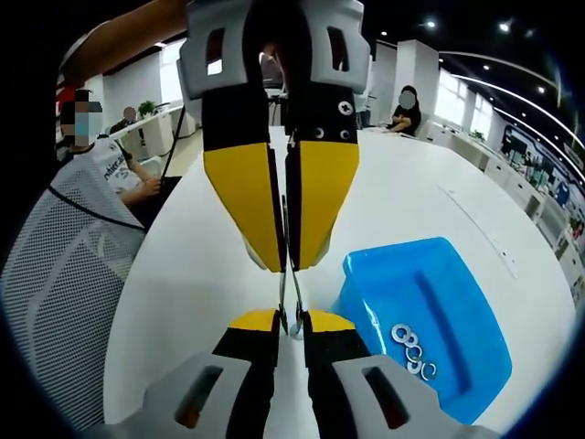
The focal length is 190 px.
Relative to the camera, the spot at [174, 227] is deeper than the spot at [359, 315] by 11.2 cm.
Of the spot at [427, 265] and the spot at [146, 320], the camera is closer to the spot at [146, 320].
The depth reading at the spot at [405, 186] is 34.6 cm.
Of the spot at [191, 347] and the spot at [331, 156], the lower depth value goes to the spot at [331, 156].
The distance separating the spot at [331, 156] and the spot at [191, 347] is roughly 17.0 cm.
